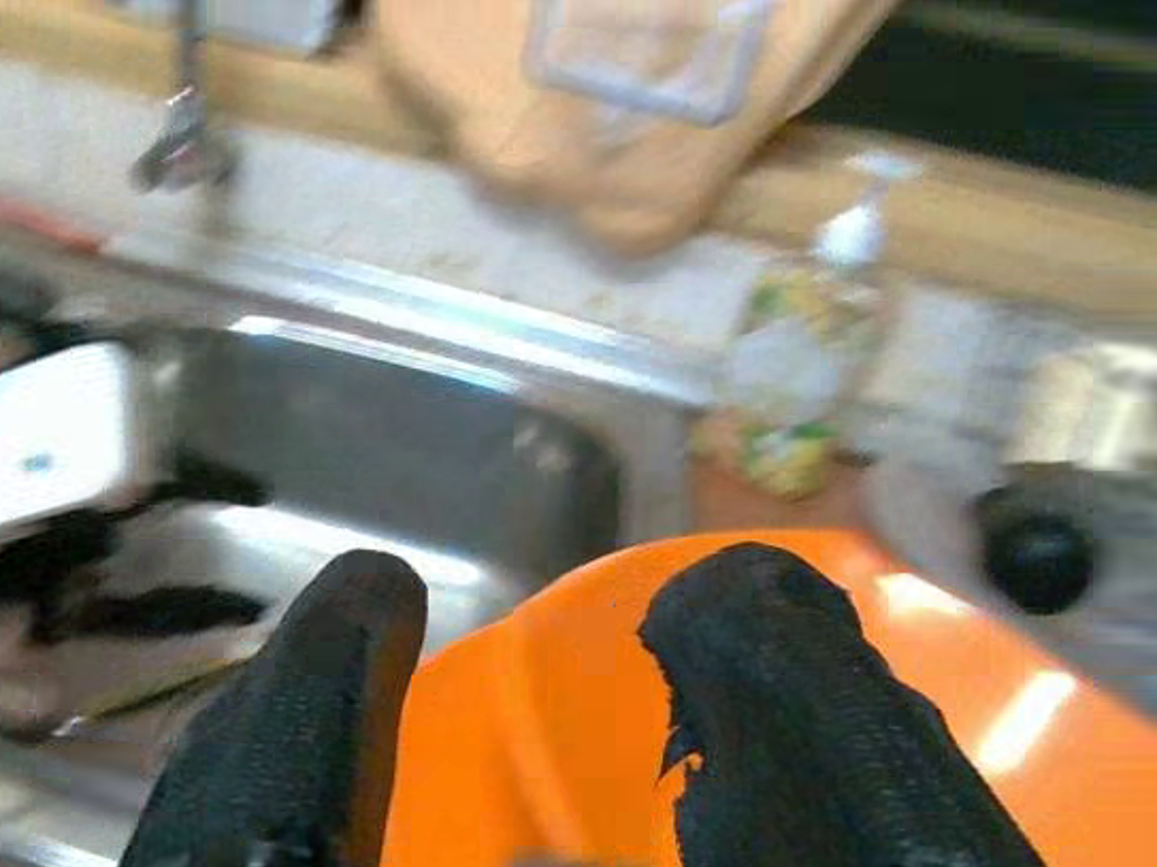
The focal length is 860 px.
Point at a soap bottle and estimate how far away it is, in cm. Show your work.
Location: (812, 329)
Edge pixels: (750, 480), (879, 153)
Size in pixels = √((879 - 750)² + (480 - 153)²) = 352 px
Real size ≈ 18.6 cm
Depth = focal length × real size / size in pixels = 860 × 18.6 / 352 = 45.4 cm
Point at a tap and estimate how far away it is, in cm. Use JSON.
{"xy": [188, 154], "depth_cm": 57.8}
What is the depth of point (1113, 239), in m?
0.55
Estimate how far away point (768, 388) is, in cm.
48.5
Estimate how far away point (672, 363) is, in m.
0.60
